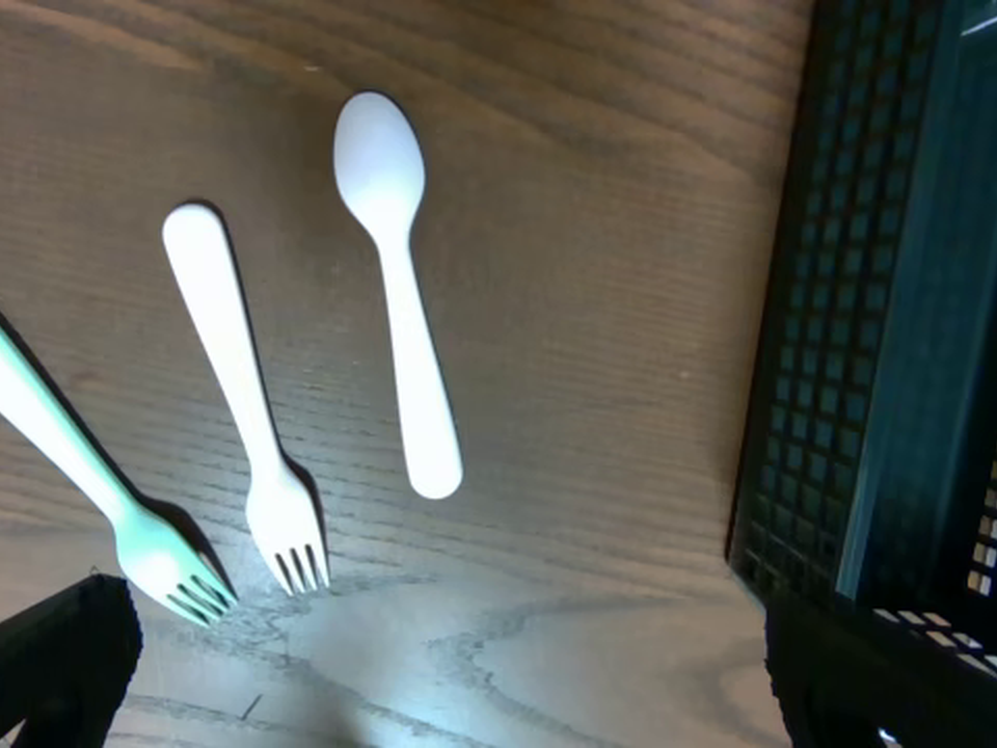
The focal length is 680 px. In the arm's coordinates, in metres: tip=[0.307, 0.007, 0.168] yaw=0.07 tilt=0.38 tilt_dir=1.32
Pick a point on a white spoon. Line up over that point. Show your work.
White spoon: at (401, 312)
Spot straight below the gripper: (381, 416)
Offset right in the picture ≈ 0.007 m
Offset up in the picture ≈ 0.043 m
Picture right, in the arm's axes = (cos(yaw), sin(yaw)) = (cos(0.07), sin(0.07)) = (0.998, 0.070)
Picture up, in the arm's axes = (-sin(yaw), cos(yaw)) = (-0.070, 0.998)
Move = offset right × picture right + offset up × picture up = 0.007 × (0.998, 0.070) + 0.043 × (-0.070, 0.998) = (0.004, 0.043) m
Goal = tip + move = (0.307, 0.007) + (0.004, 0.043) = (0.311, 0.050) m
Length of the move = √(0.004² + 0.043²) = 0.043 m
Lined up already (within 0.02 m)? 0.043 ≥ 0.02, so no
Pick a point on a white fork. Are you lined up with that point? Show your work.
White fork: at (248, 395)
Spot straight below the gripper: (381, 416)
Offset right in the picture ≈ -0.054 m
Offset up in the picture ≈ 0.009 m
Picture right, in the arm's axes = (cos(yaw), sin(yaw)) = (cos(0.07), sin(0.07)) = (0.998, 0.070)
Picture up, in the arm's axes = (-sin(yaw), cos(yaw)) = (-0.070, 0.998)
Move = offset right × picture right + offset up × picture up = -0.054 × (0.998, 0.070) + 0.009 × (-0.070, 0.998) = (-0.055, 0.005) m
Goal = tip + move = (0.307, 0.007) + (-0.055, 0.005) = (0.252, 0.012) m
Length of the move = √((-0.055)² + 0.005²) = 0.055 m
Lined up (within 0.02 m)? 0.055 ≥ 0.02, so no
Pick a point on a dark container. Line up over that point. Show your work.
Dark container: at (935, 312)
Spot straight below the gripper: (381, 416)
Offset right in the picture ≈ 0.239 m
Offset up in the picture ≈ 0.046 m
Picture right, in the arm's axes = (cos(yaw), sin(yaw)) = (cos(0.07), sin(0.07)) = (0.998, 0.070)
Picture up, in the arm's axes = (-sin(yaw), cos(yaw)) = (-0.070, 0.998)
Move = offset right × picture right + offset up × picture up = 0.239 × (0.998, 0.070) + 0.046 × (-0.070, 0.998) = (0.235, 0.063) m
Goal = tip + move = (0.307, 0.007) + (0.235, 0.063) = (0.542, 0.070) m
Length of the move = √(0.235² + 0.063²) = 0.243 m
Lined up already (within 0.02 m)? 0.243 ≥ 0.02, so no
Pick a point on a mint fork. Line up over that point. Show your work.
Mint fork: at (63, 458)
Spot straight below the gripper: (381, 416)
Offset right in the picture ≈ -0.123 m
Offset up in the picture ≈ -0.015 m
Picture right, in the arm's axes = (cos(yaw), sin(yaw)) = (cos(0.07), sin(0.07)) = (0.998, 0.070)
Picture up, in the arm's axes = (-sin(yaw), cos(yaw)) = (-0.070, 0.998)
Move = offset right × picture right + offset up × picture up = -0.123 × (0.998, 0.070) + (-0.015) × (-0.070, 0.998) = (-0.122, -0.024) m
Goal = tip + move = (0.307, 0.007) + (-0.122, -0.024) = (0.185, -0.017) m
Length of the move = √((-0.122)² + (-0.024)²) = 0.124 m
Lined up already (within 0.02 m)? 0.124 ≥ 0.02, so no
